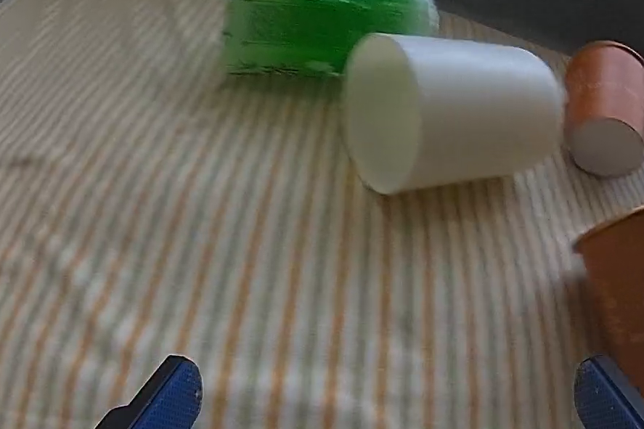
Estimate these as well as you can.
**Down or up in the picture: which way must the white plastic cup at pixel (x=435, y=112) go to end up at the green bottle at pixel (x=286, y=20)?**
up

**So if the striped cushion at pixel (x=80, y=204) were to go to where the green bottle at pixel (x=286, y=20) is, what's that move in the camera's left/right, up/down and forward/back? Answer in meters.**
0.081 to the right, 0.100 up, 0.052 forward

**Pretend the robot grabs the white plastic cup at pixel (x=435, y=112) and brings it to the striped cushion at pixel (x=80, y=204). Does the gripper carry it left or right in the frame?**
left

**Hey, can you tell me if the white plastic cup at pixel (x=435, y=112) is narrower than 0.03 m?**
No

